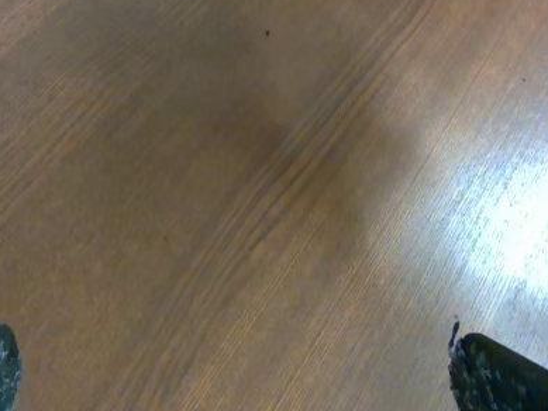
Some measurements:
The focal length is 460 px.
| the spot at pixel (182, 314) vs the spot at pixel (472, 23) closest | spot at pixel (182, 314) |
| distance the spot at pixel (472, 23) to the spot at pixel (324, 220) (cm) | 26.6 |
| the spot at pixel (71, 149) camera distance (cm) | 34.7 |
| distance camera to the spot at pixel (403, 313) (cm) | 34.7 |
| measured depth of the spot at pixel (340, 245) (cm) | 35.7 |
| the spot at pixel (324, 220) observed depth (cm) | 36.1 |
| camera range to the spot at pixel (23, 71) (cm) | 36.2 |
